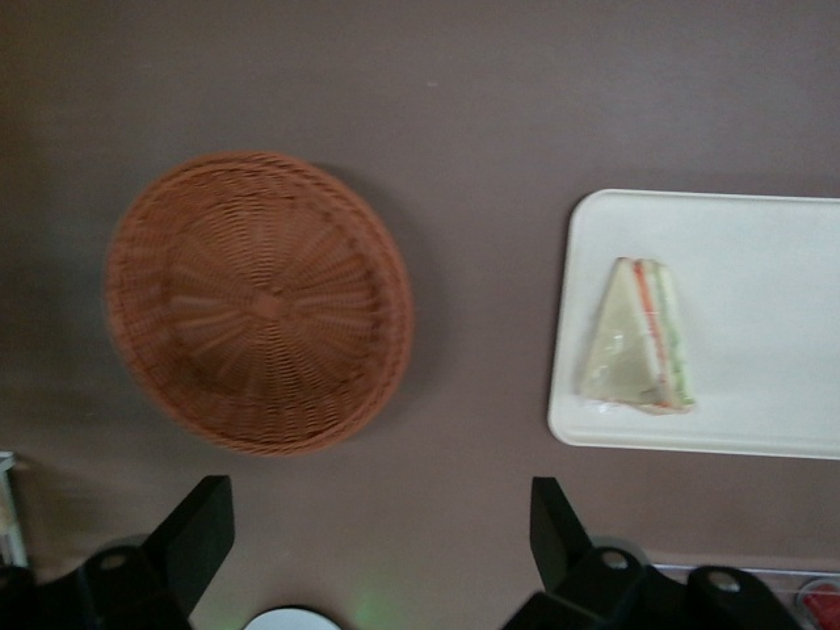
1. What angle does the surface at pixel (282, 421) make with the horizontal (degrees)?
45
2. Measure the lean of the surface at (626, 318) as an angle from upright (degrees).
85
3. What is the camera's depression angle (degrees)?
74
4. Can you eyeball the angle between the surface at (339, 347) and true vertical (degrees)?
89
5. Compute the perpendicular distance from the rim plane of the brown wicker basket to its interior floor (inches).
1.7
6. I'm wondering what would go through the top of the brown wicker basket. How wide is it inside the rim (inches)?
10.8
